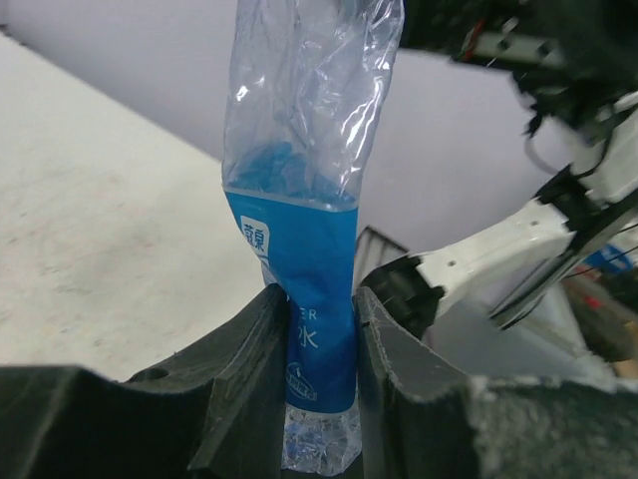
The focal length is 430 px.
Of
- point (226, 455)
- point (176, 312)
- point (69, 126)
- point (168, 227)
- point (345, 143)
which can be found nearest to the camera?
point (226, 455)

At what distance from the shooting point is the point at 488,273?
0.48m

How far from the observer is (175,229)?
58.1 cm

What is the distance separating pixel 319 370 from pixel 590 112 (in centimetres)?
30.9

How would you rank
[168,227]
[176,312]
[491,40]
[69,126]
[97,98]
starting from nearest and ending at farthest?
1. [491,40]
2. [176,312]
3. [168,227]
4. [69,126]
5. [97,98]

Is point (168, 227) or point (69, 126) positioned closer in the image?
point (168, 227)

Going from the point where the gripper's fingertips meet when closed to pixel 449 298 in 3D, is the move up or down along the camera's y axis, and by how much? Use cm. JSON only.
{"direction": "down", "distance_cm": 4.7}

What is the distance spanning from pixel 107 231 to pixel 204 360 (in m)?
0.50

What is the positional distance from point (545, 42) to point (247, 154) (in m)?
0.19

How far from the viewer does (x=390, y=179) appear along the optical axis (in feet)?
2.47

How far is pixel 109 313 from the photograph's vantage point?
1.454ft

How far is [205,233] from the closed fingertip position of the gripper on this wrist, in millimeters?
480

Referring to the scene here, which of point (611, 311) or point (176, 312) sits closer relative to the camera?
point (176, 312)

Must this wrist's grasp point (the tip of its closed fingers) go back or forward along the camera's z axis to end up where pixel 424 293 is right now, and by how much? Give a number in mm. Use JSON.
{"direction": "forward", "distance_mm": 307}

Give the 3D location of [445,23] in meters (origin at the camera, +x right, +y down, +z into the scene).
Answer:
(0.068, -0.116, 0.229)

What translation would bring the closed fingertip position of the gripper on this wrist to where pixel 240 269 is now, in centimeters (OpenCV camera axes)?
(-10.4, 2.2, 43.1)

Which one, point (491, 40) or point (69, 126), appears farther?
point (69, 126)

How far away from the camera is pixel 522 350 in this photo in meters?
0.78

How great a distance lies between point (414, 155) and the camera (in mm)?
721

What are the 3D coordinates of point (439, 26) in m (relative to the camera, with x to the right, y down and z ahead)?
(0.065, -0.115, 0.231)

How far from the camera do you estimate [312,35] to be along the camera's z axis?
0.10 meters

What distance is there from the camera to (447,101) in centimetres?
66.9

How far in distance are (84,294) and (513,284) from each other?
676 millimetres

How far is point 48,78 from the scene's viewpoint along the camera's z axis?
702 mm

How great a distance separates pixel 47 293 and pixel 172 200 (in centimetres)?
22.9

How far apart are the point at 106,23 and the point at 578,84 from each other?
0.75 meters

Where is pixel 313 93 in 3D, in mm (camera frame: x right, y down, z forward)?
(-1, -34, 102)
